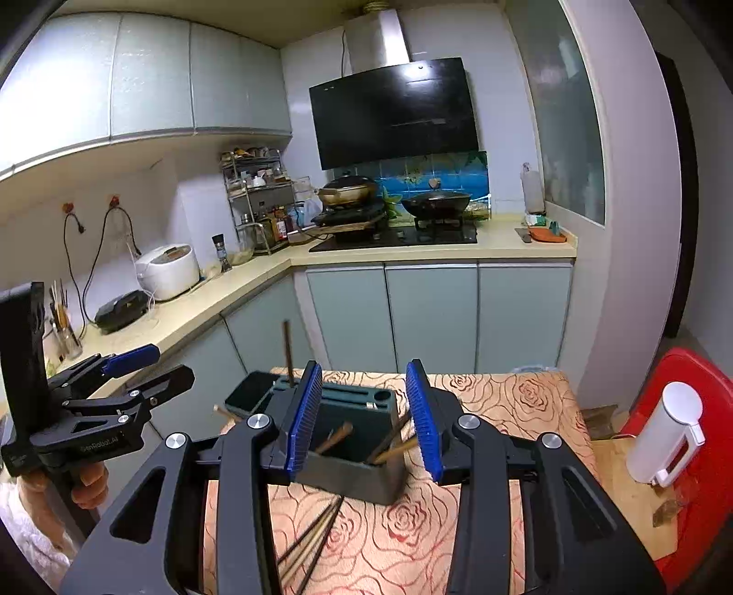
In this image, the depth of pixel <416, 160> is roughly 137.9 centimeters.
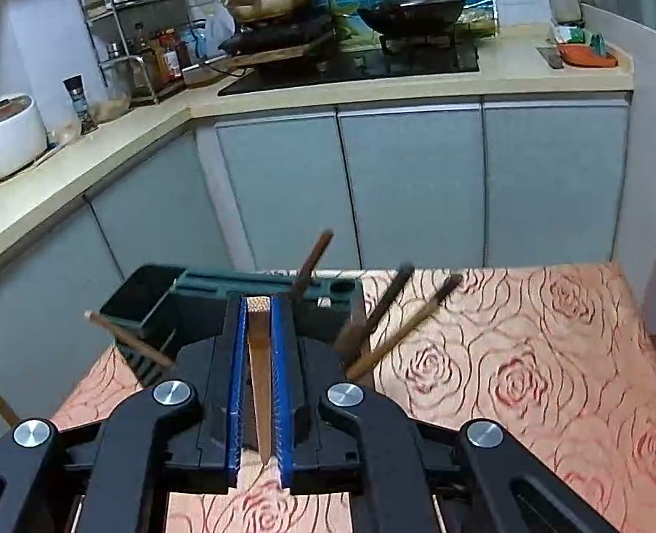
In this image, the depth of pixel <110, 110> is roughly 123.6 centimeters.
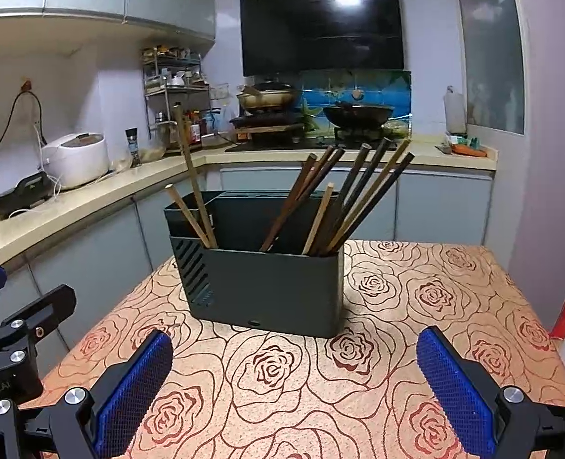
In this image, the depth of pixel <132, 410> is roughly 7.2 centimeters.
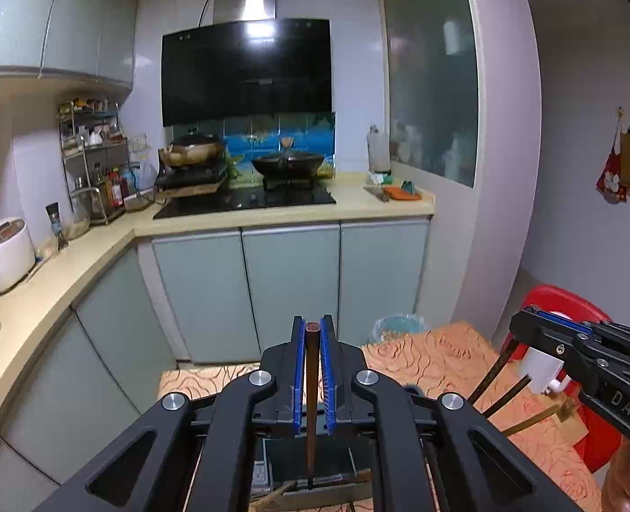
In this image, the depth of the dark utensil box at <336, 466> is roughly 20.9 centimeters.
